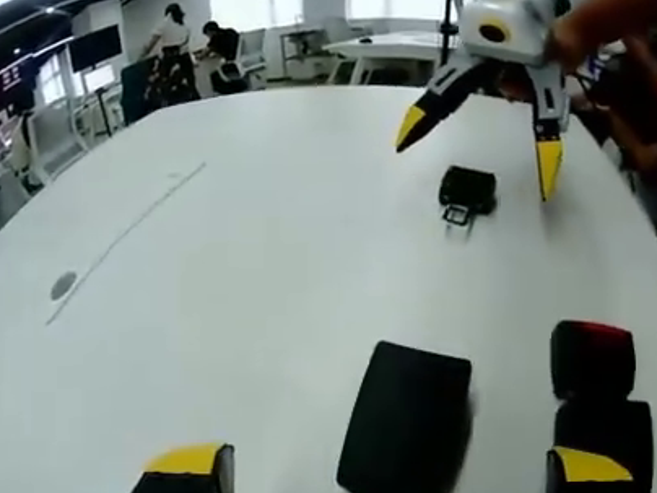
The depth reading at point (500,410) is 150 millimetres.
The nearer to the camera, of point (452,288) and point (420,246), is point (452,288).
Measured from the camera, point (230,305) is 235 millimetres away.
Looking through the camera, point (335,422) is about 160 millimetres away.
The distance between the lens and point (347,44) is 1777 millimetres.
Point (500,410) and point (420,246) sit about 140 millimetres from each other.
